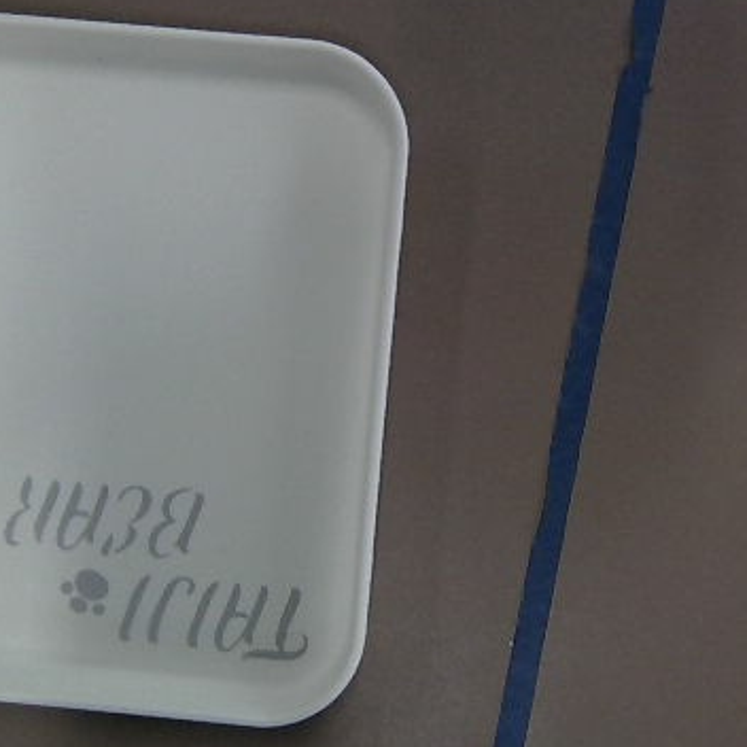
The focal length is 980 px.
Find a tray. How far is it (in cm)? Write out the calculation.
Position in the image: (75, 262)
Opposite edges: (26, 701), (84, 23)
Span in pixels = sqrt((84 - 26)**2 + (701 - 23)**2) = 680 px
True span ~ 22.7 cm
Depth = focal length * true span / span in pixels = 980 * 22.7 / 680 = 32.7 cm
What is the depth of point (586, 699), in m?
0.33
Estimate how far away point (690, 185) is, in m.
0.33
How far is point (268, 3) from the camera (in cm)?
32.3
